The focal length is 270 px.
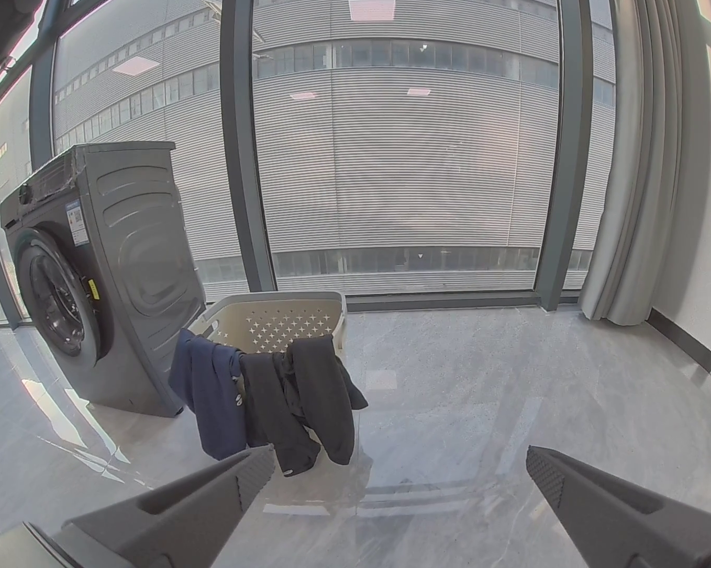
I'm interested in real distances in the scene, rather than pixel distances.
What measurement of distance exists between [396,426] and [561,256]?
43.76 inches

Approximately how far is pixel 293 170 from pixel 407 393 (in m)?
1.044

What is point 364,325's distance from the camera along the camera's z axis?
1.233 m

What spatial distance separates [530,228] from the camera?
122.1cm

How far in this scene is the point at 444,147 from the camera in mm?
1118

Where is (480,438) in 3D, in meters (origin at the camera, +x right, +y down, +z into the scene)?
(0.335, 0.419, 0.619)

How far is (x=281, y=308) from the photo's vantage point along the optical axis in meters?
0.771

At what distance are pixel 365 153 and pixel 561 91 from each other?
3.295 feet

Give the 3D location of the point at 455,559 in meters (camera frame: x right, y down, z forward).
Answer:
(0.179, 0.541, 0.350)

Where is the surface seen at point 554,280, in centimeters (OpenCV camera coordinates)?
(98.8, -4.0, 115.2)

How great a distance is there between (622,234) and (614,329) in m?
0.491

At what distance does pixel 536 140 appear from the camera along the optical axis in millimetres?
1052

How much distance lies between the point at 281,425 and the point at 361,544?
30.6cm

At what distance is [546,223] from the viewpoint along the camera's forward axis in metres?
1.194

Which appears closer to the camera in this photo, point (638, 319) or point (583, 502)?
point (583, 502)

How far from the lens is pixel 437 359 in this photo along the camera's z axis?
964 millimetres

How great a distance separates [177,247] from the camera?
2.833 feet

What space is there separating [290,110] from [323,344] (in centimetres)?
108.1

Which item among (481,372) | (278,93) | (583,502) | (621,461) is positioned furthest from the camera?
(278,93)

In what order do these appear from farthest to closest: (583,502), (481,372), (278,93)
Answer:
(278,93) → (481,372) → (583,502)

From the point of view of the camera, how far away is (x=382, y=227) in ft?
4.198

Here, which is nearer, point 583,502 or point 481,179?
point 583,502

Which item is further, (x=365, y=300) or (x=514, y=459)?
(x=365, y=300)
